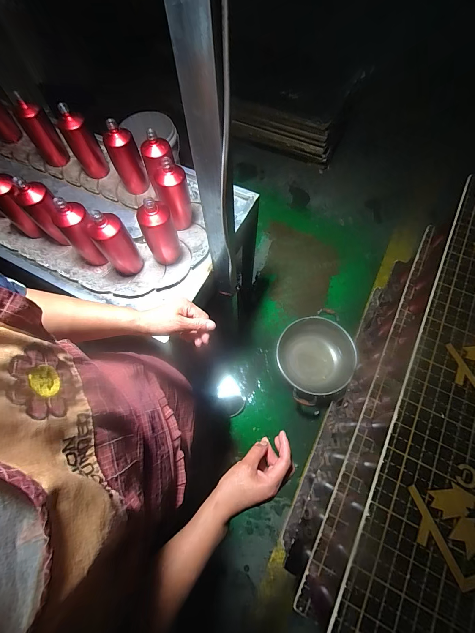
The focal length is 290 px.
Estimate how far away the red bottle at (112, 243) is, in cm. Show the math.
Endpoints: (93, 211), (138, 273)
Physical size ≈ 19.3 cm
Size in pixels = √((138 - 93)² + (273 - 211)²) = 77 px
Distance from the camera = focal length × physical size / size in pixels = 290 × 19.3 / 77 = 72.7 cm
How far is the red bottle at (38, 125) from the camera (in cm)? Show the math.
Endpoints: (15, 91), (64, 166)
Physical size ≈ 28.4 cm
Size in pixels = √((64 - 15)² + (166 - 91)²) = 90 px
Distance from the camera = focal length × physical size / size in pixels = 290 × 28.4 / 90 = 91.5 cm
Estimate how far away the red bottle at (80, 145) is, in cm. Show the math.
Endpoints: (58, 103), (104, 178)
Physical size ≈ 26.9 cm
Size in pixels = √((104 - 58)² + (178 - 103)²) = 88 px
Distance from the camera = focal length × physical size / size in pixels = 290 × 26.9 / 88 = 88.6 cm
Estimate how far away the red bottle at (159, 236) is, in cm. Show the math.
Endpoints: (147, 198), (171, 265)
Physical size ≈ 18.5 cm
Size in pixels = √((171 - 147)² + (265 - 198)²) = 71 px
Distance from the camera = focal length × physical size / size in pixels = 290 × 18.5 / 71 = 75.6 cm
